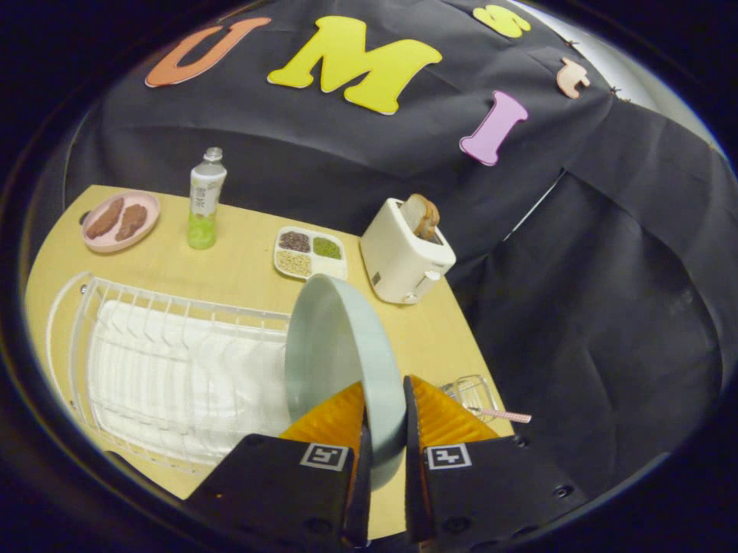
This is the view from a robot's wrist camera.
What's the camera's distance to the surface at (367, 173)? 637 mm or so.
What is the distance between the camera and the surface at (231, 313)? 366 mm.
Which lies at the greater depth: the surface at (488, 317) or the surface at (573, 256)? The surface at (488, 317) sits farther back.
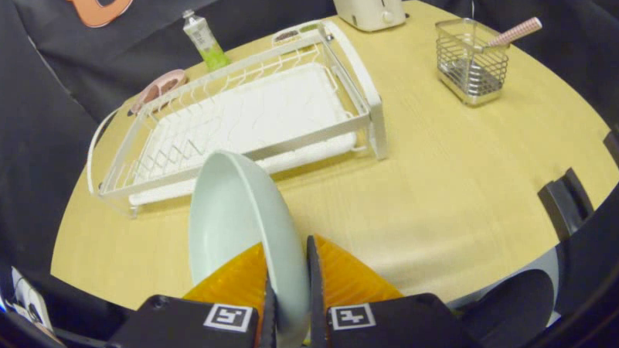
What's the camera's distance to the wooden table seen at (451, 190)? 242 mm or so.
What is the distance between the camera and the surface at (437, 15)? 517 mm.
Which lies at the greater depth: the surface at (168, 207) or the green tube seen at (204, 41)? The green tube seen at (204, 41) sits farther back.
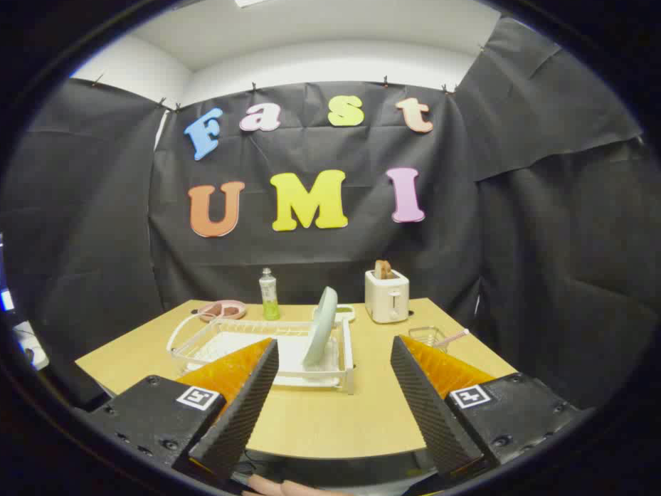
What's the camera's distance to the dish rack seen at (217, 345)? 541 mm or so.
What is the distance between the camera and the toaster seen at (386, 295)? 717 mm.
Which lies at the greater depth: the surface at (406, 87) or the pink dish seen at (222, 310)? The surface at (406, 87) sits farther back.
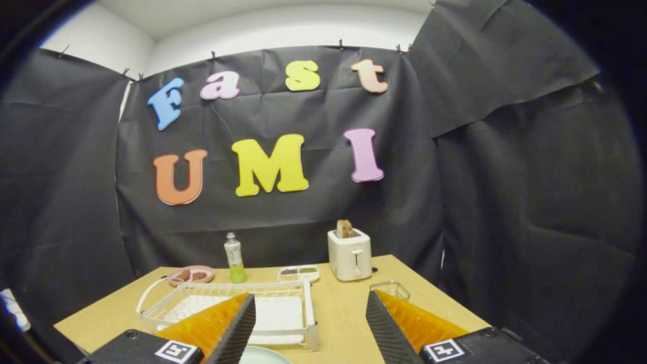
What's the camera's distance to the surface at (293, 141)? 1082 mm or so.
What is the distance between the camera and the surface at (297, 129)? 1091 mm.
Which lies at the greater depth: the counter seen at (342, 363) or the surface at (477, 257)? The surface at (477, 257) sits farther back.
